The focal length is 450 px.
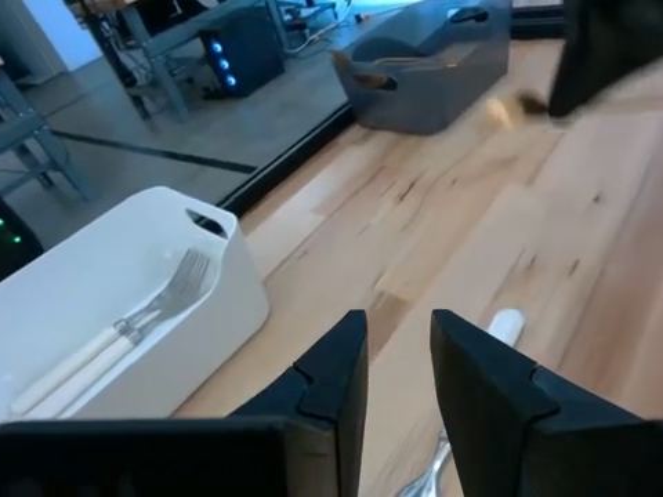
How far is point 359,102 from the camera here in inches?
20.09

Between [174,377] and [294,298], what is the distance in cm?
10.2

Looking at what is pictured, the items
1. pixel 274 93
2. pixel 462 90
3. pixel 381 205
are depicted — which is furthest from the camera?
pixel 274 93

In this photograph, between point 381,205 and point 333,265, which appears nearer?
point 333,265

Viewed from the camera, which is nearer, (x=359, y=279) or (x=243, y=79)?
(x=359, y=279)

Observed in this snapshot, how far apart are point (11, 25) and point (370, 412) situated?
5.444 meters

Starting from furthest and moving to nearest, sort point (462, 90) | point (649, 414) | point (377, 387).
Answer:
point (462, 90) > point (377, 387) > point (649, 414)

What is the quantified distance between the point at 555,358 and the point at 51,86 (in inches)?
217.50

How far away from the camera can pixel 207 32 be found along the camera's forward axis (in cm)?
304.6

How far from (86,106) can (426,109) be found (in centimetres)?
452.5

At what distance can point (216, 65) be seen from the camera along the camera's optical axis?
10.448ft

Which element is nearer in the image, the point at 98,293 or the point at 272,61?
the point at 98,293

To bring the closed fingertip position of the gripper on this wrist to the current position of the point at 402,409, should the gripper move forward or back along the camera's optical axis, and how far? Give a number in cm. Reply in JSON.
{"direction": "forward", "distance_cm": 14.4}

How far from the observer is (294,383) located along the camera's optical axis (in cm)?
6.9

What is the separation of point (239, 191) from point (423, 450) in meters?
0.322

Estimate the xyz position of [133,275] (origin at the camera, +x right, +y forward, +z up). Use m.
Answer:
(-0.167, 0.387, -0.023)

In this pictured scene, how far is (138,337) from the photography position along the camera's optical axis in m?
0.356

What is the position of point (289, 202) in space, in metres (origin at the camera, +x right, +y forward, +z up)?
(-0.042, 0.457, 0.047)

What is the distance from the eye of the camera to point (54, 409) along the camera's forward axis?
1.071 ft

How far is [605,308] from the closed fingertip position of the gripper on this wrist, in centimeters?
21.2

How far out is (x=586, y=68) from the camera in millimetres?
258

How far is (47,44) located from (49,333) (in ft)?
16.730

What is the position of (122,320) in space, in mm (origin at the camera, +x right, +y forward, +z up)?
(-170, 373, -59)

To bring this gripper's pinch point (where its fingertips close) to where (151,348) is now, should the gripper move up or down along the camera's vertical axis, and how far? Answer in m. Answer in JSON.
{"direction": "down", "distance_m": 0.039}

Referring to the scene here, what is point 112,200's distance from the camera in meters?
2.611

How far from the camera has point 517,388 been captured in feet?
0.214

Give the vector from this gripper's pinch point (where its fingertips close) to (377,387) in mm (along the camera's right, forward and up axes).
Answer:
(11, 160, -64)
